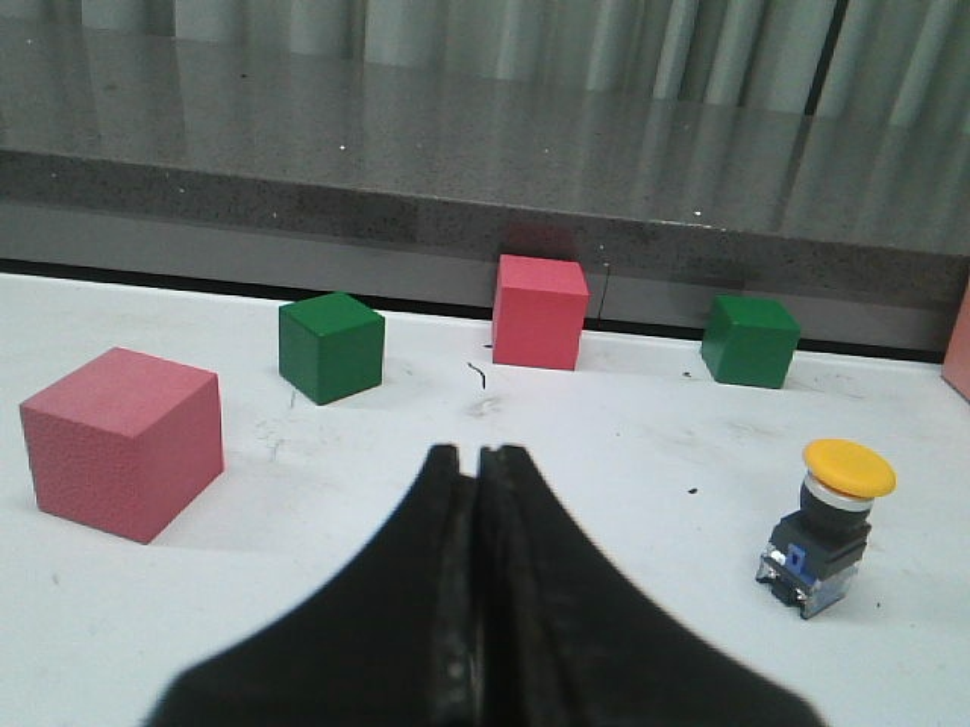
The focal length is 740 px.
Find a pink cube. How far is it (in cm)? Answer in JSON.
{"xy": [123, 435], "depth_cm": 31.4}
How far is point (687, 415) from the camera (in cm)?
49.5
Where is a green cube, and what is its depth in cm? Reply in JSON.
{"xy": [331, 336], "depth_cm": 44.0}
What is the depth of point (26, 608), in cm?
30.2
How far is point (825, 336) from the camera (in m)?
0.603
